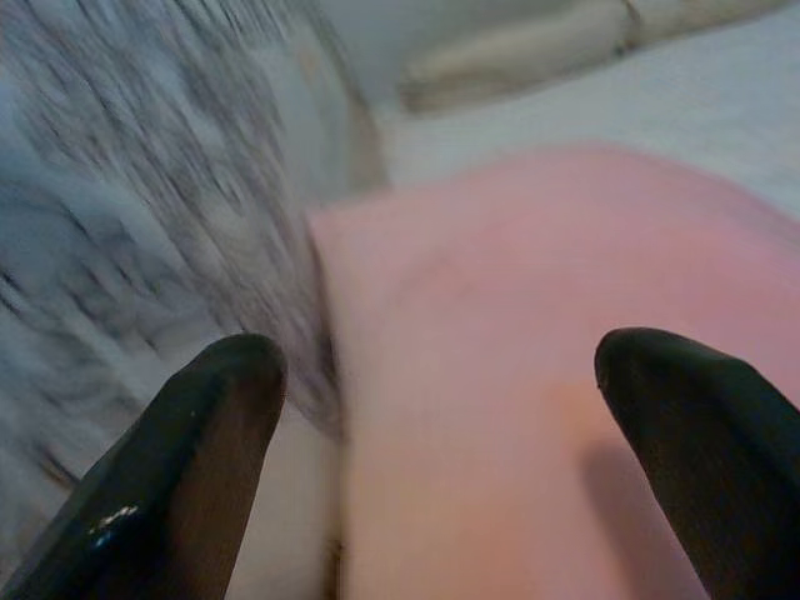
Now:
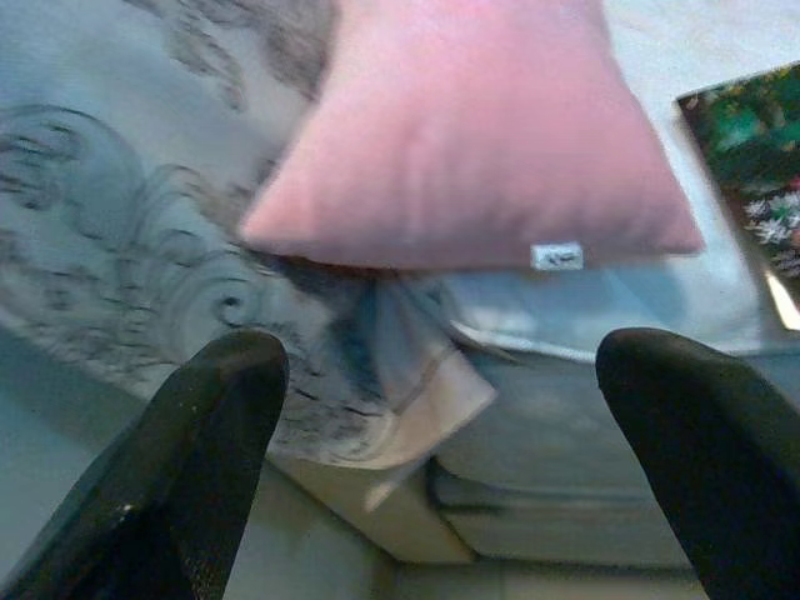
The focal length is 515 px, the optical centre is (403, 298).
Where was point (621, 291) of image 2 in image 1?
out of view
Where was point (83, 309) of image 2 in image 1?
out of view
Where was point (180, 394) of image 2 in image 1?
on the gripper
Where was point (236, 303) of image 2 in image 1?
out of view
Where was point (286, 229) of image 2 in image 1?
out of view
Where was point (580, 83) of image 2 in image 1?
out of view
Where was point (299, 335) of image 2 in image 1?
out of view
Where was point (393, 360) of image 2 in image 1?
out of view
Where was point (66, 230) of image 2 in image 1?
out of view
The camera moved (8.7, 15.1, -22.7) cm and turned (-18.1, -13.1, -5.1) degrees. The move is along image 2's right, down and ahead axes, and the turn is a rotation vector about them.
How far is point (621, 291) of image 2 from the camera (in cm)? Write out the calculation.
In image 1: out of view, so can't triangulate
Depth by eye ≈ 39.7 cm
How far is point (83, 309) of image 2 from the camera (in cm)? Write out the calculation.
In image 1: out of view, so can't triangulate
Depth by eye ≈ 29.0 cm
